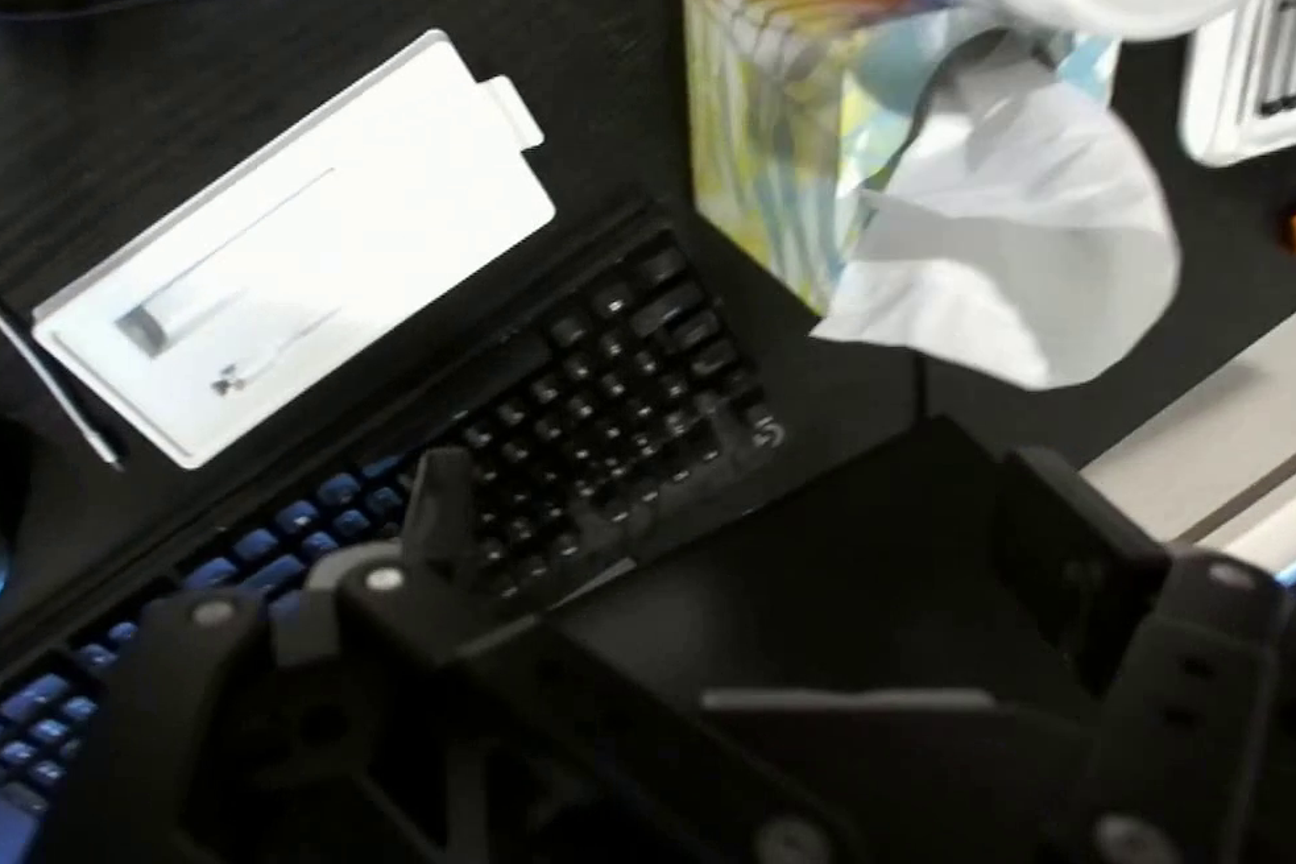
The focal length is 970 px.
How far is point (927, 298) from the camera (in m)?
0.285
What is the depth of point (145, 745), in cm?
8.9
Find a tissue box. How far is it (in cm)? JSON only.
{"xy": [777, 127], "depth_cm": 37.0}
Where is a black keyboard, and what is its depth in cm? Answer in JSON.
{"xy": [592, 402], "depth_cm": 47.0}
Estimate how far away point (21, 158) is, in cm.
37.4
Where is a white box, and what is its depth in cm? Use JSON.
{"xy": [396, 232], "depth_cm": 43.1}
